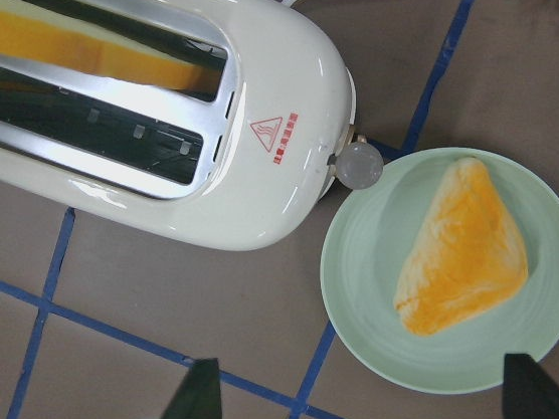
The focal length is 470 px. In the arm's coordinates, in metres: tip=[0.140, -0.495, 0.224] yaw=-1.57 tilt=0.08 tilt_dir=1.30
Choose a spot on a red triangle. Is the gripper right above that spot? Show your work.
Red triangle: at (266, 129)
Spot straight below the gripper: (360, 243)
Offset right in the picture ≈ -0.043 m
Offset up in the picture ≈ 0.085 m
Picture right, in the arm's axes = (cos(yaw), sin(yaw)) = (cos(-1.57), sin(-1.57)) = (0.001, -1.000)
Picture up, in the arm's axes = (-sin(yaw), cos(yaw)) = (1.000, 0.001)
Move = offset right · picture right + offset up · picture up = -0.043 · (0.001, -1.000) + 0.085 · (1.000, 0.001) = (0.085, 0.043) m
Goal = tip + move = (0.140, -0.495) + (0.085, 0.043) = (0.225, -0.452) m
Length of the move = √(0.085² + 0.043²) = 0.095 m
Lined up (within 0.02 m)? 0.095 ≥ 0.02, so no
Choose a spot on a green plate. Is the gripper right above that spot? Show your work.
Green plate: at (374, 229)
Spot straight below the gripper: (360, 243)
Offset right in the picture ≈ 0.011 m
Offset up in the picture ≈ 0.012 m
Picture right, in the arm's axes = (cos(yaw), sin(yaw)) = (cos(-1.57), sin(-1.57)) = (0.001, -1.000)
Picture up, in the arm's axes = (-sin(yaw), cos(yaw)) = (1.000, 0.001)
Move = offset right · picture right + offset up · picture up = 0.011 · (0.001, -1.000) + 0.012 · (1.000, 0.001) = (0.012, -0.011) m
Goal = tip + move = (0.140, -0.495) + (0.012, -0.011) = (0.152, -0.506) m
Length of the move = √(0.012² + (-0.011)²) = 0.016 m
Lined up (within 0.02 m)? 0.016 < 0.02, so yes
